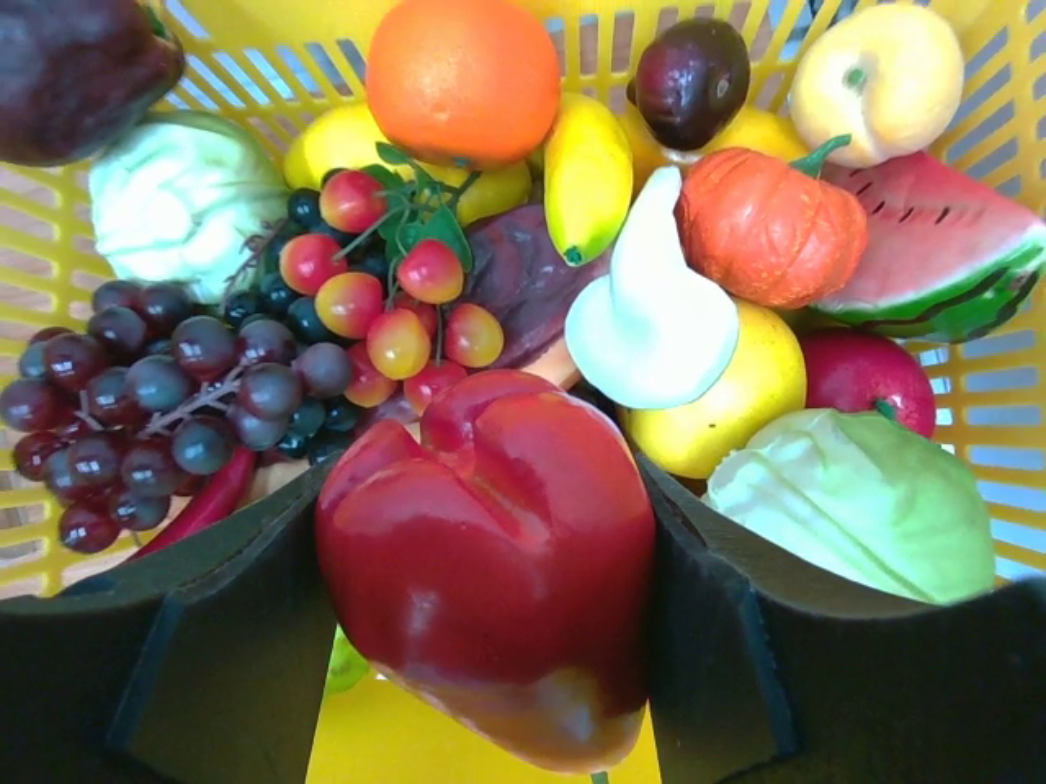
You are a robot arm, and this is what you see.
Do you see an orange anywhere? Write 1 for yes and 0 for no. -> 1
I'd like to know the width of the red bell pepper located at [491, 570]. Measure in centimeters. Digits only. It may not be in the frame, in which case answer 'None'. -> 5
